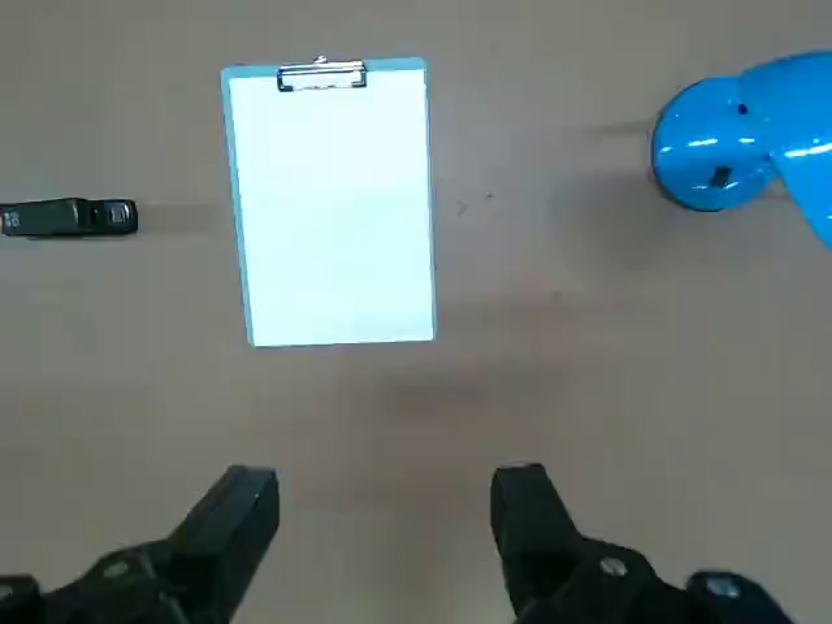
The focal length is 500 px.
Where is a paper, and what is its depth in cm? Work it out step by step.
Position in the image: (332, 209)
Endpoints: (324, 58), (336, 343)
Span in pixels = √((336 - 324)² + (343 - 58)²) = 285 px
Real span ≈ 31.1 cm
Depth = focal length · real span / span in pixels = 500 · 31.1 / 285 = 54.6 cm
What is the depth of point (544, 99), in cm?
53.7
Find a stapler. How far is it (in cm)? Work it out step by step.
Position in the image: (69, 216)
Endpoints: (68, 198), (69, 237)
Span in pixels = √((69 - 68)² + (237 - 198)²) = 39 px
Real span ≈ 4.0 cm
Depth = focal length · real span / span in pixels = 500 · 4.0 / 39 = 51.3 cm
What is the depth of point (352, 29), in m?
0.527
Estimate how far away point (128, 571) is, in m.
0.089
